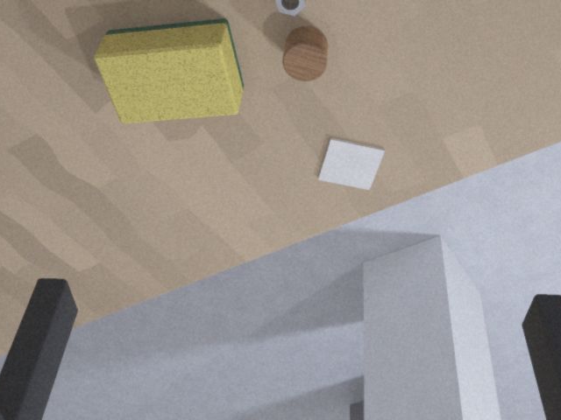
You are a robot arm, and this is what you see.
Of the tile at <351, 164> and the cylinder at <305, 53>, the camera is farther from the tile.
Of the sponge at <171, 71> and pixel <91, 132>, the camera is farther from pixel <91, 132>.
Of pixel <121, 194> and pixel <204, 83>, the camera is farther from pixel <121, 194>.
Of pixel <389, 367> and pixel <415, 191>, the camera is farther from pixel <389, 367>.
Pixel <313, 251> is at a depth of 76.9 inches.
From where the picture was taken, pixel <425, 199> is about 69.3 inches away.
